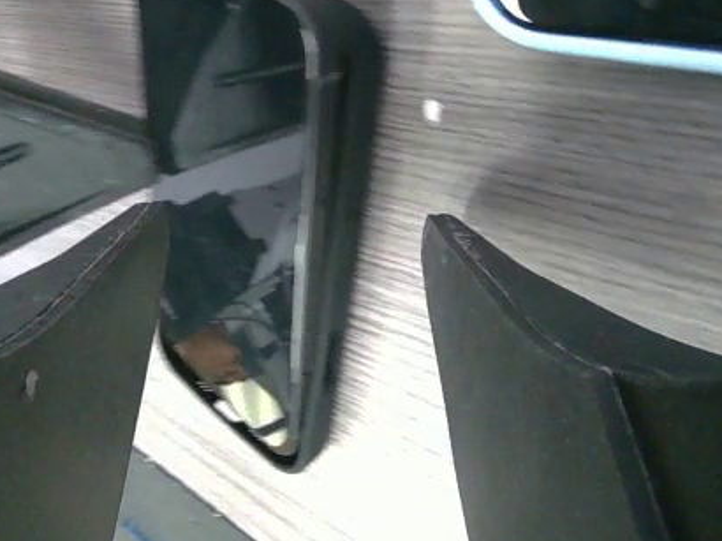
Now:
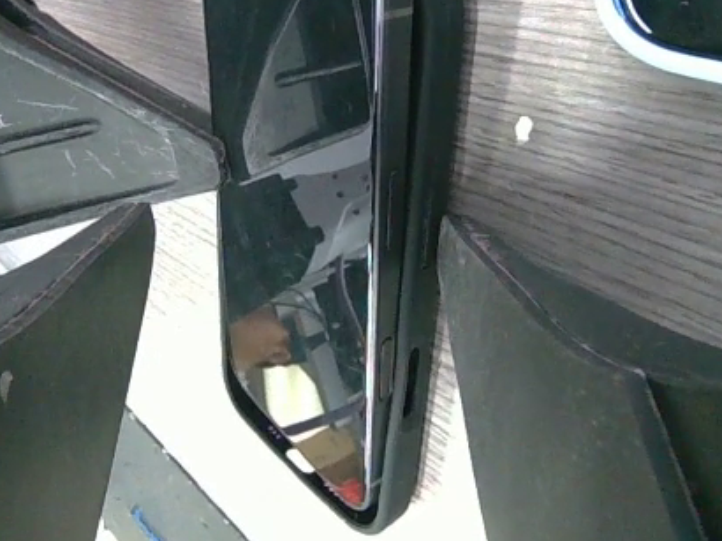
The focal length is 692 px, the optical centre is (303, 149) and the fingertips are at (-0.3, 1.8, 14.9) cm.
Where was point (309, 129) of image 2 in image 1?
[246, 127]
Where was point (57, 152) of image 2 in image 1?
out of view
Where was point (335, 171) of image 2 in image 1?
[273, 183]
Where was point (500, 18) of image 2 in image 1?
[399, 16]
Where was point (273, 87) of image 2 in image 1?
[210, 88]
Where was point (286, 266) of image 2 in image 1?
[230, 279]
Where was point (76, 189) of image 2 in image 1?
[17, 212]
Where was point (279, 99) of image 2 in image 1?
[215, 99]
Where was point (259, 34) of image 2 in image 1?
[193, 48]
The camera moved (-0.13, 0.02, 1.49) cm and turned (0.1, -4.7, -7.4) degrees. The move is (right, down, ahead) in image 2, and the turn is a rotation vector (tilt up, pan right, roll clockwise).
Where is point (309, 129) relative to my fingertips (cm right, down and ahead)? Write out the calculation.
Same point in image 1: (246, 127)
Lens distortion: small
With the camera's turn undone = (246, 127) rotated by (-0.1, 4.7, 7.4) degrees = (306, 125)
Disparity in y = 125 − 129 = -4 px, too small to triangulate
Estimated depth ≈ 15.1 cm
Right of the camera = (x − centre x) × depth / focal length = (309 − 303) × 15.1 / 692 = 0.1 cm
Down from the camera = (y − centre y) × depth / focal length = (129 − 149) × 15.1 / 692 = -0.4 cm
Offset = (right, down, depth) − fingertips = (0.1, -0.4, 15.1) − (-0.3, 1.8, 14.9) = (0.4, -2.2, 0.2) cm
Between the fingers? no
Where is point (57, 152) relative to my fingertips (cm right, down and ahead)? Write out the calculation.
Same point in image 1: out of view, so can't triangulate
Estimated depth ≈ 18.1 cm
Right of the camera = (x − centre x) × depth / focal length = (57 − 303) × 18.1 / 692 = -6.4 cm
Down from the camera = (y − centre y) × depth / focal length = (152 − 149) × 18.1 / 692 = 0.1 cm
Offset = (right, down, depth) − fingertips = (-6.4, 0.1, 18.1) − (-0.3, 1.8, 14.9) = (-6.1, -1.7, 3.2) cm
Between the fingers? no
